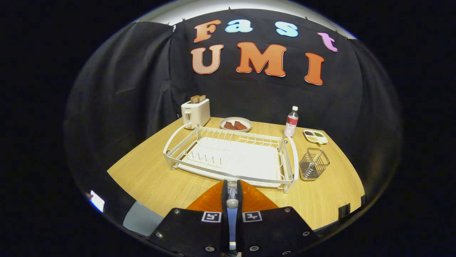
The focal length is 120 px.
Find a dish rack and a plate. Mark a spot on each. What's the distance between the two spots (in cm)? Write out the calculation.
Dish rack: at (230, 155), depth ≈ 42.4 cm
Plate: at (246, 122), depth ≈ 71.5 cm
Difference across the image ≈ 19.7 cm
Depth difference = 71.5 − 42.4 = 29.1 cm
Straight-line distance = √(difference across the image² + depth difference²) = √(19.7² + 29.1²) = 35.1 cm
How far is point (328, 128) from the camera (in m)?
0.696
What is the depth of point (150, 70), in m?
0.591
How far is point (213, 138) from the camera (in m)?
0.540
